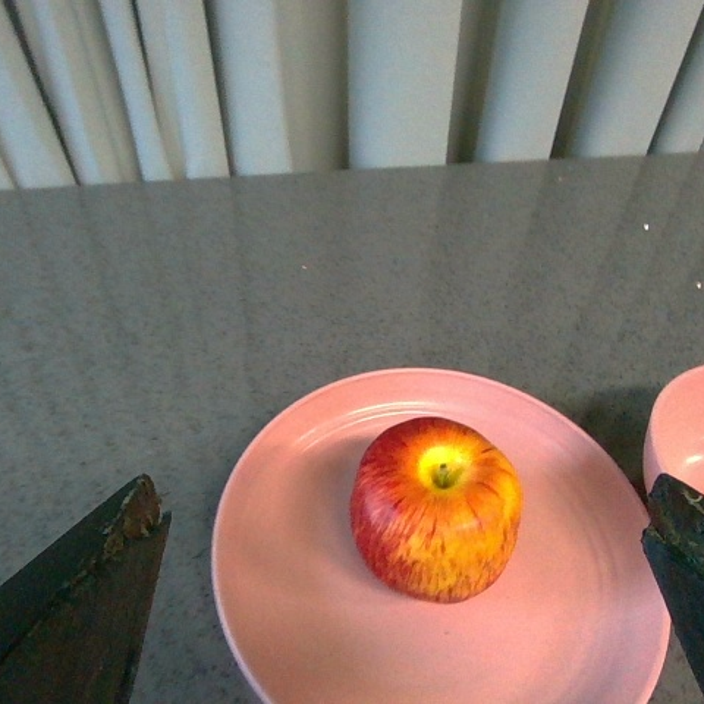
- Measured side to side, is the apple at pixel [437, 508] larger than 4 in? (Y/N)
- N
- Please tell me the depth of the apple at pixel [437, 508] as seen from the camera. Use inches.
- Maybe 8.7 in.
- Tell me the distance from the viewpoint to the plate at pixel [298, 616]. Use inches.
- The plate at pixel [298, 616] sits about 9.8 in away.
